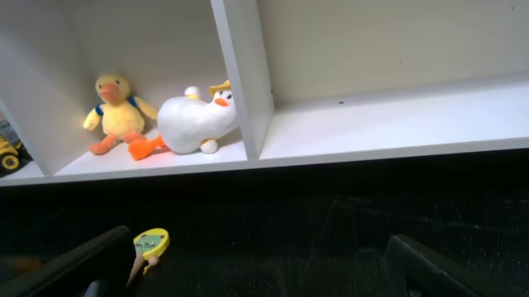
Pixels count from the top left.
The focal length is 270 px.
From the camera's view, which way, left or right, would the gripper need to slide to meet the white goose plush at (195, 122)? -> left
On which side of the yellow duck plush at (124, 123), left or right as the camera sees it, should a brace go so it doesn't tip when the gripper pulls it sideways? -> right
